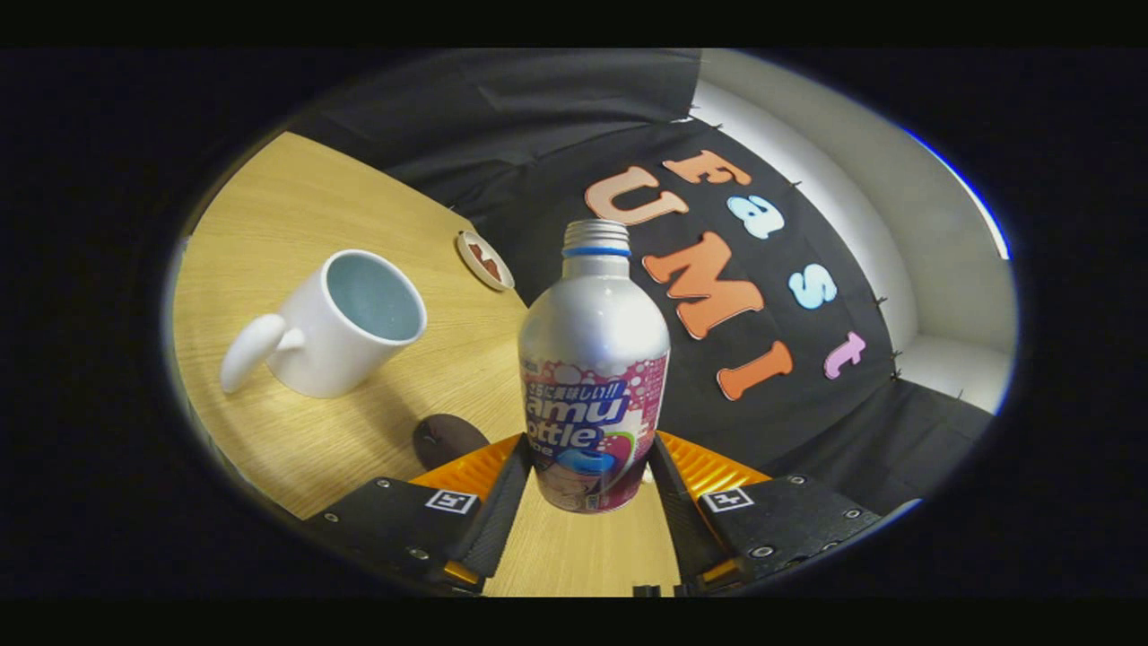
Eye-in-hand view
Q1. In the real world, how wide is the uncapped silver bottle @ [594, 377], in m?
A1. 0.060 m

